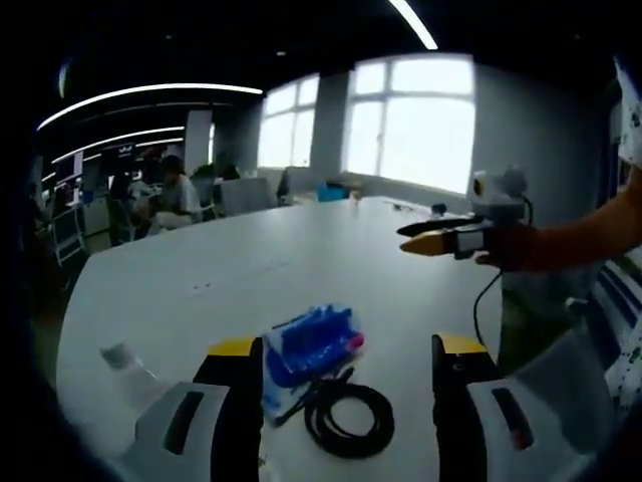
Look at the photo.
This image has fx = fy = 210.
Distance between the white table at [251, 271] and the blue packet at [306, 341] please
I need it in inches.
About 12.1 in.
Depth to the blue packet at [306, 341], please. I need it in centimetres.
About 29.2 cm.
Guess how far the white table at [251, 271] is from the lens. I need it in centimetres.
About 52.5 cm.
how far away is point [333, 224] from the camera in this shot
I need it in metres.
About 0.986 m.
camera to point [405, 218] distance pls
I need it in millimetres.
About 1255 mm.
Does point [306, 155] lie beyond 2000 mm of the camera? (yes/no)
Yes.
